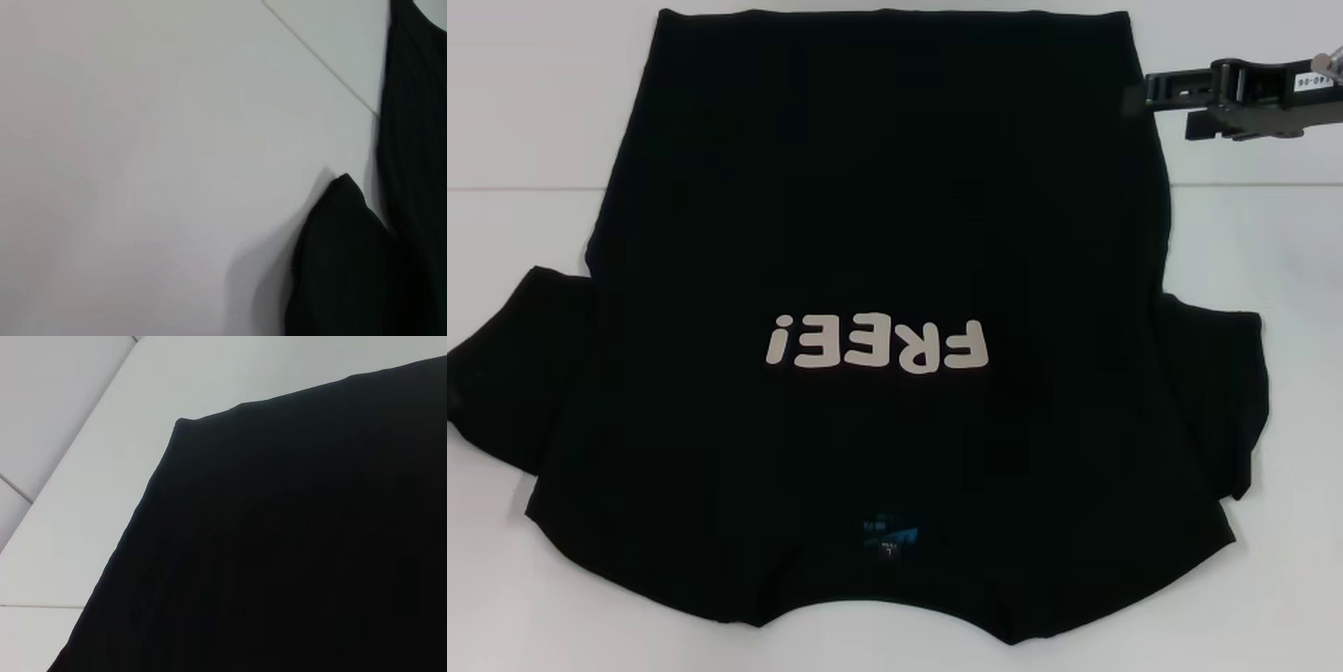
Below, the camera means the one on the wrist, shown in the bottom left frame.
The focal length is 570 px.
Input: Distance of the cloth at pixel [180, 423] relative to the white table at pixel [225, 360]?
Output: 5.3 in.
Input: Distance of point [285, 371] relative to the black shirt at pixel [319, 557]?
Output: 12.3 in.
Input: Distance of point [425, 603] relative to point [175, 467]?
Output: 14.9 in.
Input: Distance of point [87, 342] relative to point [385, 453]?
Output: 25.3 in.
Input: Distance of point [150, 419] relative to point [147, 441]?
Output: 2.2 in.
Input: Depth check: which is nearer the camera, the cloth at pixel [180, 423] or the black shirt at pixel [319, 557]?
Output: The black shirt.
